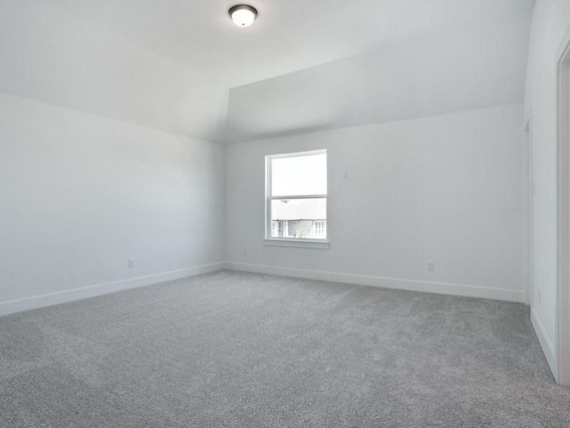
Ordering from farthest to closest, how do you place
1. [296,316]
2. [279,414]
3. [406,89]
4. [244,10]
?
[406,89], [296,316], [244,10], [279,414]

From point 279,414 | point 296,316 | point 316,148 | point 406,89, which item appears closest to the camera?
point 279,414

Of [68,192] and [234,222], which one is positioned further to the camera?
[234,222]

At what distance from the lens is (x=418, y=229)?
4.56m

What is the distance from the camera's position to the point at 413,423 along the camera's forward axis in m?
1.70

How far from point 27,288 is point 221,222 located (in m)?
3.11

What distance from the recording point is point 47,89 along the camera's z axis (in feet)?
11.7

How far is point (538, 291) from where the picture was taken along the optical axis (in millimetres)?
2921

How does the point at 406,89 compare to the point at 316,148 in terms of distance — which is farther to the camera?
the point at 316,148

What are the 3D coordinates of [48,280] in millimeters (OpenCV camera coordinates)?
(-2650, 748, 3764)

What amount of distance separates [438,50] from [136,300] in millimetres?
4315

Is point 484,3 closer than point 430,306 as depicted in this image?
Yes

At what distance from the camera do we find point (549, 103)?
240 cm

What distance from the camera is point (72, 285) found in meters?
3.99

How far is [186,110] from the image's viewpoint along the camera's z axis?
4.89 metres

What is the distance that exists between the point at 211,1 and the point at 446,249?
3755 mm

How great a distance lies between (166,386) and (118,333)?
115 cm

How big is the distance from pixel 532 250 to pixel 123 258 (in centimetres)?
468

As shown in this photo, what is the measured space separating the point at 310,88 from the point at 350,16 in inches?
58.4

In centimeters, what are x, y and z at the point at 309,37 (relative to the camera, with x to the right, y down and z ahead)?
(24, -175, 344)

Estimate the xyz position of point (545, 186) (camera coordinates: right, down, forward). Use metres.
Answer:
(1.84, -0.20, 2.52)

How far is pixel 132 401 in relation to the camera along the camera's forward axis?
6.11ft

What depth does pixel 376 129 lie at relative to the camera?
483 centimetres
